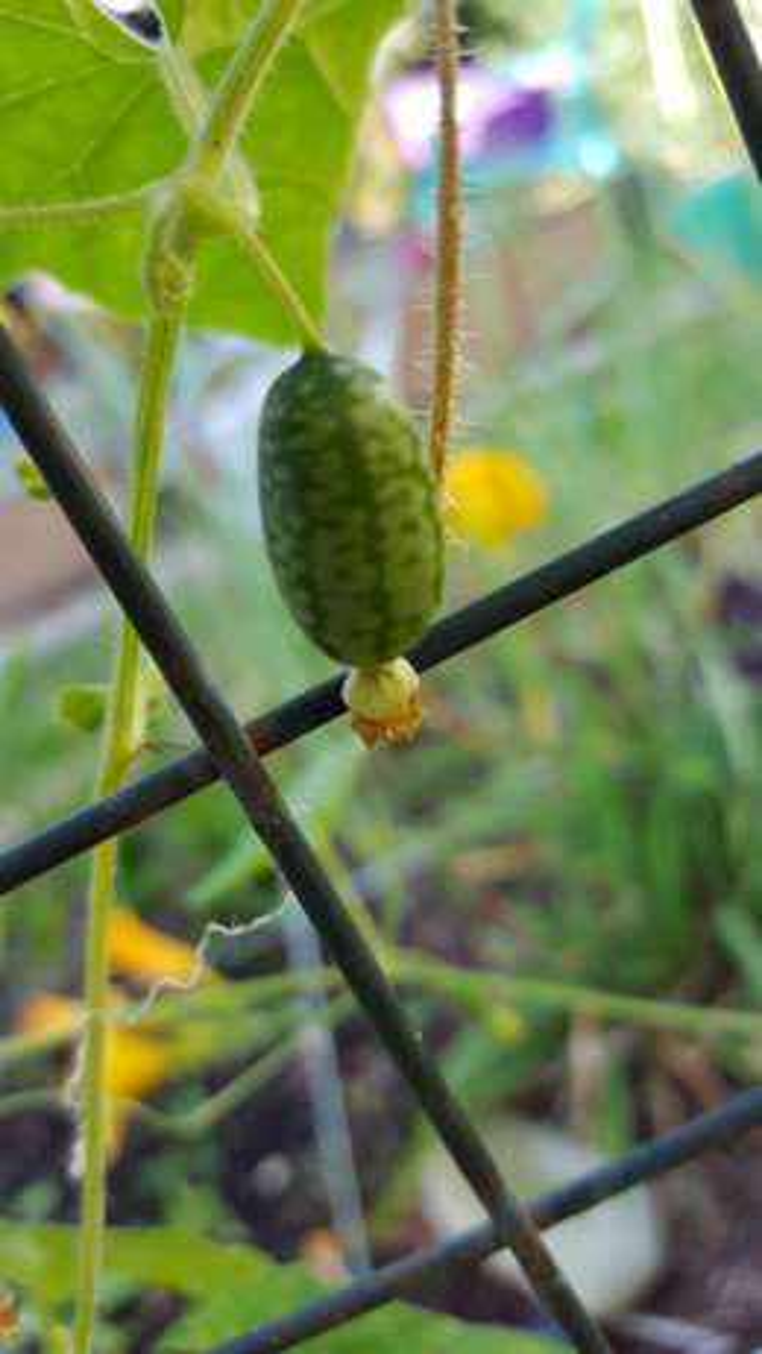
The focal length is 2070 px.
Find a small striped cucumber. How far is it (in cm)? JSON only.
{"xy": [350, 517], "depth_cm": 14.7}
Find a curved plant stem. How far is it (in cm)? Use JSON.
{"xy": [279, 285], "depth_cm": 14.9}
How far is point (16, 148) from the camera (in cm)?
17.8
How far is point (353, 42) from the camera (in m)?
0.181
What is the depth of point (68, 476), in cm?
15.2
